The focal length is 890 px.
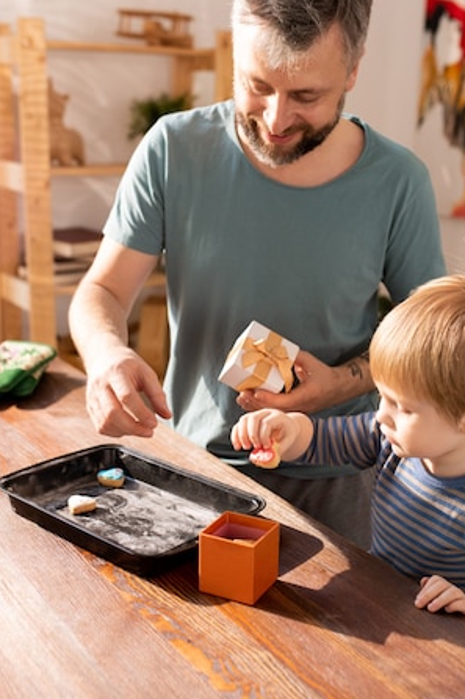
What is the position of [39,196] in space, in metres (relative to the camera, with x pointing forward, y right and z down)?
(3.39, -0.72, -0.57)

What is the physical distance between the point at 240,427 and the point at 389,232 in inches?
21.6

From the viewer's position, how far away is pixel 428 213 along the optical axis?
1.71m

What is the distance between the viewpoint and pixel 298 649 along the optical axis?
3.50 feet

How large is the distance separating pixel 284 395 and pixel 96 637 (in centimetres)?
54

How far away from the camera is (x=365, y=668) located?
3.38 feet

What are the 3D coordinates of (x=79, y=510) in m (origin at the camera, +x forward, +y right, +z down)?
(1.38, -0.24, 0.25)

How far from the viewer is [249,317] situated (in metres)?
1.69

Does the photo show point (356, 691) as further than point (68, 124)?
No

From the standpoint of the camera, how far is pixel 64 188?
3842 millimetres

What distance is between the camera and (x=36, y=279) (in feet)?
11.4

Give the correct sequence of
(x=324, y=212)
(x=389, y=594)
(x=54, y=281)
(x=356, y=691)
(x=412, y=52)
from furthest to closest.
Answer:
(x=412, y=52) → (x=54, y=281) → (x=324, y=212) → (x=389, y=594) → (x=356, y=691)

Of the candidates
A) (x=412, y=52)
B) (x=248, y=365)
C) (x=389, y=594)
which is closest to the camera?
(x=389, y=594)

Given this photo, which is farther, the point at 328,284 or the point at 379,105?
the point at 379,105

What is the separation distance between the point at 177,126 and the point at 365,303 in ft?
1.62

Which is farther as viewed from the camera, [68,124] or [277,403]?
[68,124]

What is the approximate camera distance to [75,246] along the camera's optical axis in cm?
360

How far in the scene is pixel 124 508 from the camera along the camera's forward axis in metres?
1.41

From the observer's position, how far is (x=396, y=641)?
1085 millimetres

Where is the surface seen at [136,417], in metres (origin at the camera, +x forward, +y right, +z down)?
(1.36, -0.15, 0.10)

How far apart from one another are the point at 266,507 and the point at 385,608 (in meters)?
0.32

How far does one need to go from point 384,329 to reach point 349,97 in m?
3.41

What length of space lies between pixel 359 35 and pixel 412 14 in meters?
3.07
